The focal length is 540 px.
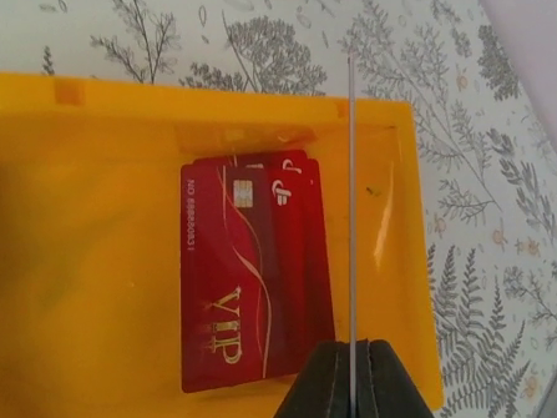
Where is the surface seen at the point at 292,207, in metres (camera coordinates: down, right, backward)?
(-0.001, 0.007, -0.234)

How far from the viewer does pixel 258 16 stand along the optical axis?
26.2 centimetres

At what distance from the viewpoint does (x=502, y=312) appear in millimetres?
344

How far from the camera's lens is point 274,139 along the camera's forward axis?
0.204 metres

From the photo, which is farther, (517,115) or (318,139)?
(517,115)

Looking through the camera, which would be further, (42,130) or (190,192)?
(190,192)

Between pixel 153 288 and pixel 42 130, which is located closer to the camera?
pixel 42 130

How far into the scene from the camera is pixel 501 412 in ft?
1.107

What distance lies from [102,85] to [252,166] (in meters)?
0.090

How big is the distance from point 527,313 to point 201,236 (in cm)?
25.6

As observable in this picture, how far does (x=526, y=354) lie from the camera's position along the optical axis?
355mm

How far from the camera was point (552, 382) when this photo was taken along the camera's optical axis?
1.264 feet

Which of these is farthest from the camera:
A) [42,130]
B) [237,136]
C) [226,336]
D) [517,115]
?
[517,115]

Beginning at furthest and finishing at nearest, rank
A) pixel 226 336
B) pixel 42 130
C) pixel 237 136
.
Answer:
pixel 226 336 > pixel 237 136 > pixel 42 130

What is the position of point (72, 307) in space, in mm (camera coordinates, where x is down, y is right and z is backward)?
(36, -75, -210)

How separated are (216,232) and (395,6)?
0.187m

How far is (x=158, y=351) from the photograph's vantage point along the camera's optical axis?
224mm

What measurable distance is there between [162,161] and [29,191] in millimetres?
49

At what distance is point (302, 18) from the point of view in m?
0.275

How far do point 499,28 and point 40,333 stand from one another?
0.340 metres

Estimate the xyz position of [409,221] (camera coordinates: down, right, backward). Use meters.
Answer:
(0.005, 0.051, -0.202)

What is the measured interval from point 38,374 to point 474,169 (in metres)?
0.266

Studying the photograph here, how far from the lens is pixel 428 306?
204 millimetres
